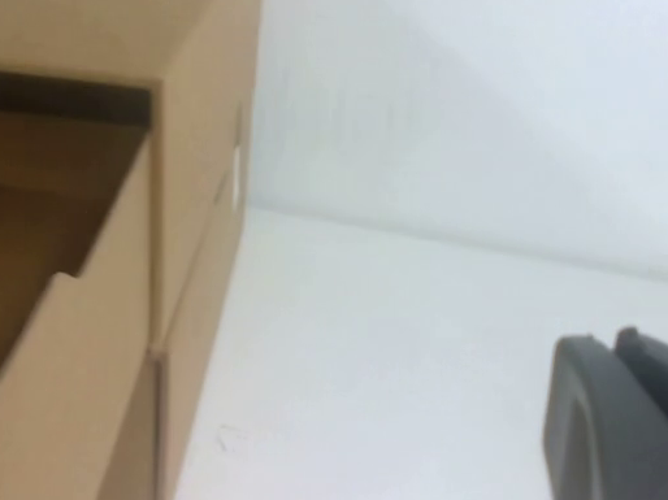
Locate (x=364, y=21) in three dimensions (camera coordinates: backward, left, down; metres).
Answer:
(-0.658, -0.025, -0.192)

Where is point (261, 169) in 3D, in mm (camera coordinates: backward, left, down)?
(-751, 69, -78)

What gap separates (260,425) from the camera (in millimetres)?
555

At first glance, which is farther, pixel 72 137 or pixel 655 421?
pixel 72 137

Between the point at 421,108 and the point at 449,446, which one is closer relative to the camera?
the point at 449,446

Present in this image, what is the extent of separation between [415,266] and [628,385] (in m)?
0.649

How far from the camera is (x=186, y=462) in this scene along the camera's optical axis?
520 millimetres

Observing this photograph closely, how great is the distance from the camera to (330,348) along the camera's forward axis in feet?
2.077

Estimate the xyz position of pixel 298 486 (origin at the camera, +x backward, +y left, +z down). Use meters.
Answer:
(-0.515, 0.023, 0.154)

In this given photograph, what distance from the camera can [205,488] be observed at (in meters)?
0.504

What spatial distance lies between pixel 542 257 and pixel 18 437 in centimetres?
65.2

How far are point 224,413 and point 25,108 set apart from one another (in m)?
0.259

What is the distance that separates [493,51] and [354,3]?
12.3cm

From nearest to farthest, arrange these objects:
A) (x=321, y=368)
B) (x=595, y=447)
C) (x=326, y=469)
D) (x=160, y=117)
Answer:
(x=595, y=447) < (x=160, y=117) < (x=326, y=469) < (x=321, y=368)

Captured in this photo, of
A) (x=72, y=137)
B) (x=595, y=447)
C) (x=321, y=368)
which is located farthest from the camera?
(x=321, y=368)

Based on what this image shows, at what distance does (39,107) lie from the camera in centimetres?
40.6

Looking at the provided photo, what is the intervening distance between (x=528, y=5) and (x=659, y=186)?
0.685 ft

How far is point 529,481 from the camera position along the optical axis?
54.1 cm

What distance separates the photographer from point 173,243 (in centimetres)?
35.2

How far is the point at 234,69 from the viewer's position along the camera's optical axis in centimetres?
49.1

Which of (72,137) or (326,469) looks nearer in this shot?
(72,137)

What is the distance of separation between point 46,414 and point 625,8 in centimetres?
57.4

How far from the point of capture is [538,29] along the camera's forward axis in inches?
25.59
